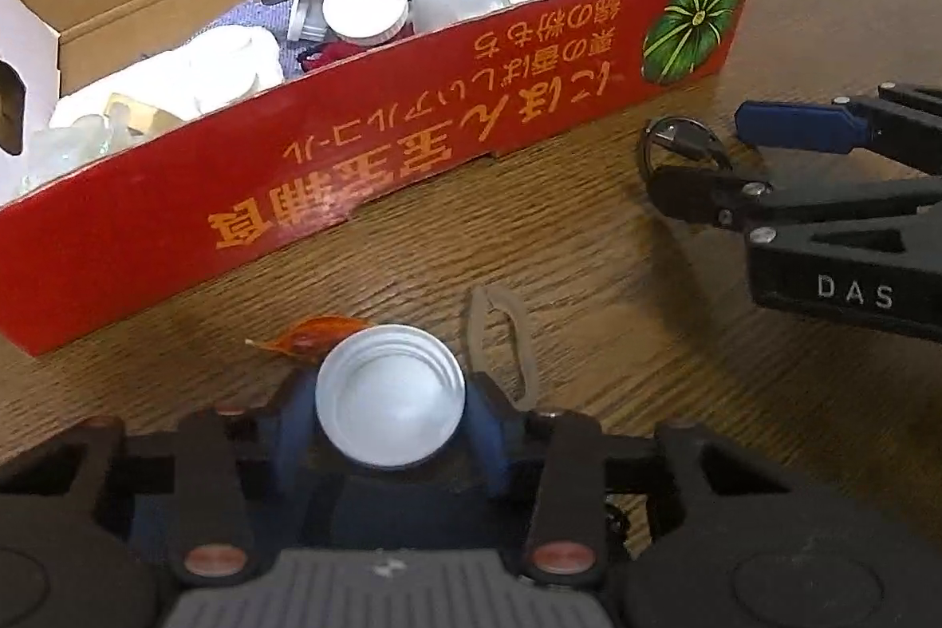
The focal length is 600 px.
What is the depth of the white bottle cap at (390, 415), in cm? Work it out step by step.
Physical span ~ 3.8 cm
Endpoints: (390, 324), (390, 469)
Span in the image = 469 - 324 = 145 px
Depth = focal length * physical span / span in the image = 600 * 3.8 / 145 = 15.7 cm
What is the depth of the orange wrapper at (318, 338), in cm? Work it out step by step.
Physical span ~ 3.2 cm
Endpoints: (273, 355), (367, 321)
Span in the image = sqrt((367 - 273)**2 + (355 - 321)**2) = 100 px
Depth = focal length * physical span / span in the image = 600 * 3.2 / 100 = 19.2 cm
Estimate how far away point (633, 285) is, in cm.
18.9
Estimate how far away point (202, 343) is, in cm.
19.1
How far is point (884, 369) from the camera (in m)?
0.156
